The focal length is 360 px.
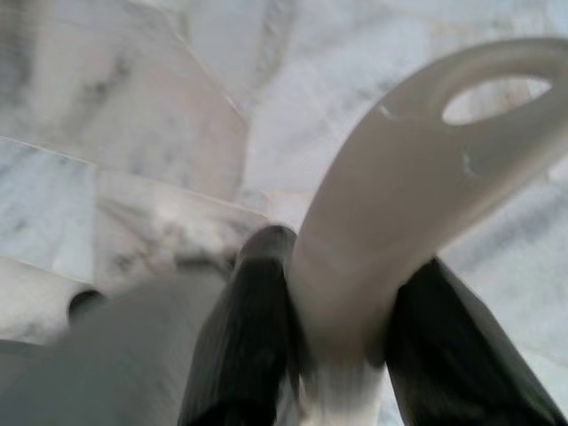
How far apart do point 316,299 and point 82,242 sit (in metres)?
0.692

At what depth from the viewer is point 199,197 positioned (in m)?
0.653

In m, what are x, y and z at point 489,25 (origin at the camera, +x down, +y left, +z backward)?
(-0.353, -0.394, -0.686)

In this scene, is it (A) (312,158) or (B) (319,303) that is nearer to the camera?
(B) (319,303)

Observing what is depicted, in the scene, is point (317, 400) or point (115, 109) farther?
point (115, 109)

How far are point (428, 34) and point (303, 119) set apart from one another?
0.290 meters

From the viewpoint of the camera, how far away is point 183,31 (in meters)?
0.646

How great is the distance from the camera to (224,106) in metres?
0.650

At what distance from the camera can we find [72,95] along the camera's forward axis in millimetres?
637

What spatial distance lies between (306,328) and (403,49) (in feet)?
2.357

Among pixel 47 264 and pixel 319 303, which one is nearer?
pixel 319 303

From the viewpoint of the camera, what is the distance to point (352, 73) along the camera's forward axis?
26.07 inches

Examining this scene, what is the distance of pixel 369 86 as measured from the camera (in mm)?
664

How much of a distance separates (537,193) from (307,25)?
1.770 ft

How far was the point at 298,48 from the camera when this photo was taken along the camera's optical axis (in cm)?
65.7

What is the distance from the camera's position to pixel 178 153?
25.54 inches

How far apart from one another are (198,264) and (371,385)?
0.604 m

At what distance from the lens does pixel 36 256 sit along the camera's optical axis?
647 millimetres

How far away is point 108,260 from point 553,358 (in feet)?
2.834

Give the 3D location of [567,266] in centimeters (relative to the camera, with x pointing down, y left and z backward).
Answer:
(10.9, -54.3, -68.7)

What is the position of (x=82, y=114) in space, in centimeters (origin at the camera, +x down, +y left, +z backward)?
(-16.9, 36.0, -63.9)
